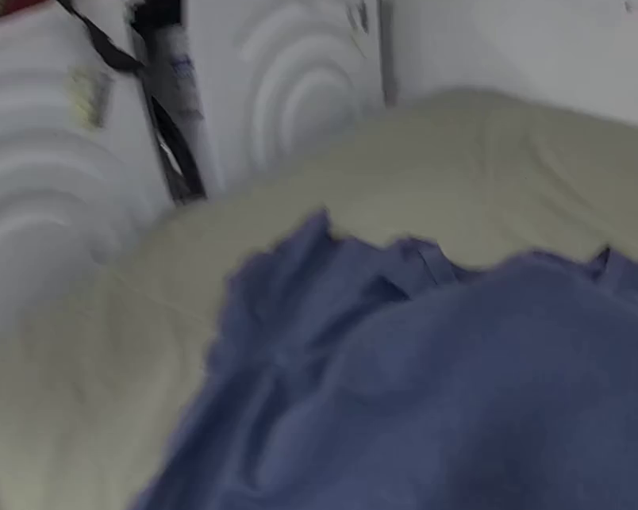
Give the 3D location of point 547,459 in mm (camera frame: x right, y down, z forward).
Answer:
(119, 109, 199)

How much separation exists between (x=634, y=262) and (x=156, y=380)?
1.381 feet

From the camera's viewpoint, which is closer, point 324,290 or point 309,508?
point 309,508

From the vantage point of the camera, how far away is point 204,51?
2.320 feet

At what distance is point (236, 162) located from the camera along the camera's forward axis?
819 mm

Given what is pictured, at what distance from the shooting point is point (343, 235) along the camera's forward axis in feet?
1.531

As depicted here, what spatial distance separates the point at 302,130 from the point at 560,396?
813 millimetres

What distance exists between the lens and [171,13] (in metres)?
0.678

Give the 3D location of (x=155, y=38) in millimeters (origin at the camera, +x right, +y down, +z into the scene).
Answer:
(-292, -367, 702)

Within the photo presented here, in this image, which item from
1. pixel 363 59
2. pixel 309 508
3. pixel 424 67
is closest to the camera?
pixel 309 508

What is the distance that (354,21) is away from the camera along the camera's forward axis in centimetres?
97.4

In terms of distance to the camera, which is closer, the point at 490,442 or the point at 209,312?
the point at 490,442

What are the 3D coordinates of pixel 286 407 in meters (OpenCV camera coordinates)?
(-0.023, 0.094, 0.275)

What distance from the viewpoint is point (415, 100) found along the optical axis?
0.938 metres

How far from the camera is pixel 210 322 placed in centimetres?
38.9

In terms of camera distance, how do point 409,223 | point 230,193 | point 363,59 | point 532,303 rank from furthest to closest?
point 363,59 → point 230,193 → point 409,223 → point 532,303

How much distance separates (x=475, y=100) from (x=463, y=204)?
53.6 cm

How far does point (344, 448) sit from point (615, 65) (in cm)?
102.4

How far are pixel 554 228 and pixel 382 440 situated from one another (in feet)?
0.999

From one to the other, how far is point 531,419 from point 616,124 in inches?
31.07

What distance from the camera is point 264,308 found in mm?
363

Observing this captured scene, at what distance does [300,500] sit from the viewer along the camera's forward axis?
22.1 centimetres
